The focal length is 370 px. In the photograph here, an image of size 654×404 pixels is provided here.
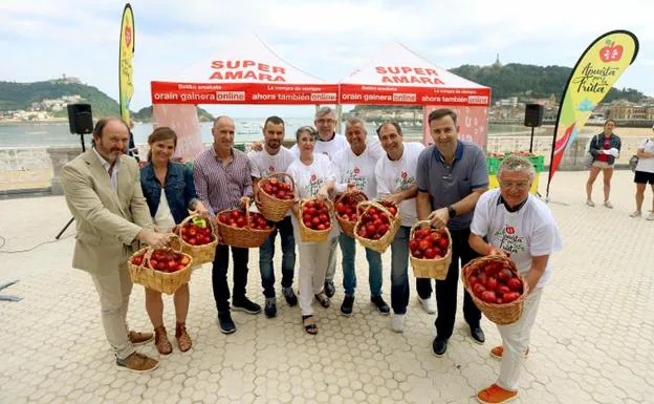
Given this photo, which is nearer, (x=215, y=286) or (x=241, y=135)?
(x=215, y=286)

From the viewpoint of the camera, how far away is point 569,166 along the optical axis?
491 inches

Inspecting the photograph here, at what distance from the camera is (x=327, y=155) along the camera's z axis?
386 cm

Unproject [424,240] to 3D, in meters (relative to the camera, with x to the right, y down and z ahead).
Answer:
(0.70, 0.28, 2.65)

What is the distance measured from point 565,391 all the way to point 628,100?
6874 centimetres

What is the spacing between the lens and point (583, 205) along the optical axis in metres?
8.31

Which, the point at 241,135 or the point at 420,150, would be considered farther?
the point at 241,135

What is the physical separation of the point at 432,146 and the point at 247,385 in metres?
2.38

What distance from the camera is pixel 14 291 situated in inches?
174

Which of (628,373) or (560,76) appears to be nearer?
(628,373)

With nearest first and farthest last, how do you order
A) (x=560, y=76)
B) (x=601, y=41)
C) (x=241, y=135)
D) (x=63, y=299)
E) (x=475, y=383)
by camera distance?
(x=475, y=383), (x=63, y=299), (x=601, y=41), (x=241, y=135), (x=560, y=76)

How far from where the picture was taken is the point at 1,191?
9.23m

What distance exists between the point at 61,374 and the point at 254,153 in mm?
2476

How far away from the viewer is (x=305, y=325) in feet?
11.6

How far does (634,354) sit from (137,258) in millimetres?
4090

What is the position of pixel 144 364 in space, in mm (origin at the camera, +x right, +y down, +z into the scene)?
(-1478, 1313, 2994)

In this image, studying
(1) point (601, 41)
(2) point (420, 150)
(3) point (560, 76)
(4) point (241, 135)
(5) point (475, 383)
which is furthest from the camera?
(3) point (560, 76)

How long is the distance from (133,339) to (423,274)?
268 centimetres

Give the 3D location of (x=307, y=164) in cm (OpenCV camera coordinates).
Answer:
(-18, -36, 353)

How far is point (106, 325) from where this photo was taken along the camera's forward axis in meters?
2.89

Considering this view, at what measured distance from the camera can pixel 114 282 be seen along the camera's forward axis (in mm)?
2768

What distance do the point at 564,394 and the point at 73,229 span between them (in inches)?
302

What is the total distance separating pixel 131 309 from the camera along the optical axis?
3.96 meters
